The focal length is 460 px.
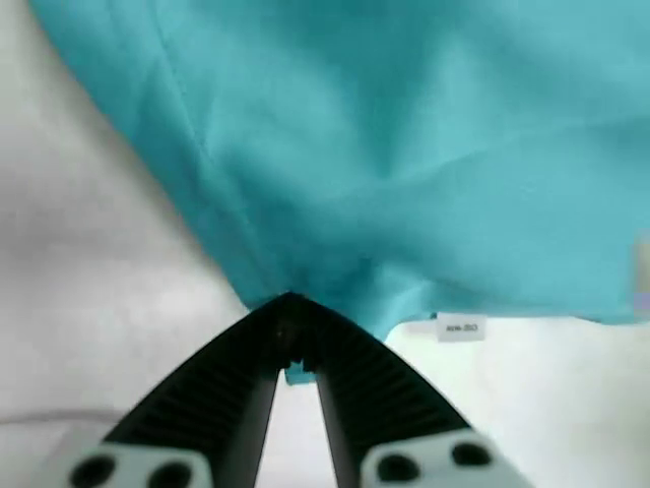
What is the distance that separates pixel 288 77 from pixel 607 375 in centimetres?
14.3

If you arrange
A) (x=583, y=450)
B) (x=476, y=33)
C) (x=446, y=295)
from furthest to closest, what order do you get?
(x=583, y=450) → (x=446, y=295) → (x=476, y=33)

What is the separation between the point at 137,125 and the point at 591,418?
0.18 meters

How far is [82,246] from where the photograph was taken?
13.3 centimetres

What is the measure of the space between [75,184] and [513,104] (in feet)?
0.39

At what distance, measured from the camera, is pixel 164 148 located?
11.7 centimetres

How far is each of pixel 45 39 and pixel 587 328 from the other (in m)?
0.17

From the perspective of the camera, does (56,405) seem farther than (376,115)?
Yes

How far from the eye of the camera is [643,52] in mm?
113

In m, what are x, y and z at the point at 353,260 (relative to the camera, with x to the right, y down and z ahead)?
(0.008, 0.005, 0.129)

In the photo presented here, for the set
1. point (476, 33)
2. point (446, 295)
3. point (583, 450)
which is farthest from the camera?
point (583, 450)

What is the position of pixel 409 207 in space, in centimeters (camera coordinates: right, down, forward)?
(2.3, -1.0, 12.3)

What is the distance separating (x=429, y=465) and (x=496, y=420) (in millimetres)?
107

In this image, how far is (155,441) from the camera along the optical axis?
0.262 feet

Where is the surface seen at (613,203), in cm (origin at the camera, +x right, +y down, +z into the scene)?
(8.1, -1.1, 12.8)

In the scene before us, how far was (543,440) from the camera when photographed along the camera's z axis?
0.17 meters

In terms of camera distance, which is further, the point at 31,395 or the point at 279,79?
the point at 31,395

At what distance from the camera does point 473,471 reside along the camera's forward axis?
0.07 m

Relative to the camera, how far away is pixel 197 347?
0.15 meters

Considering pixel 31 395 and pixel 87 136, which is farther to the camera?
pixel 31 395

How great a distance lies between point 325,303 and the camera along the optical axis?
13.5 cm

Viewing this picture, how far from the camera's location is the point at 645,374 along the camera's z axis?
0.16 meters

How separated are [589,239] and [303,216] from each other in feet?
0.27
